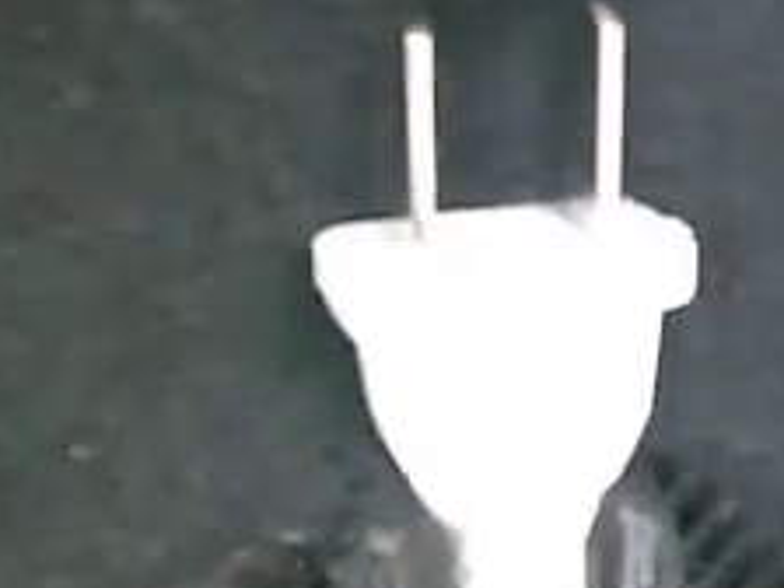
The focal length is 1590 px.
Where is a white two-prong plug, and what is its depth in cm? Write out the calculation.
Position in the image: (502, 323)
Edges: (372, 421), (661, 323)
Size in pixels = √((661 - 372)² + (421 - 323)²) = 305 px
Actual size ≈ 2.2 cm
Distance = focal length × actual size / size in pixels = 1590 × 2.2 / 305 = 11.5 cm
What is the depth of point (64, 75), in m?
0.11
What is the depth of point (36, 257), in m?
0.11
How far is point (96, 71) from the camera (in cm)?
10.8
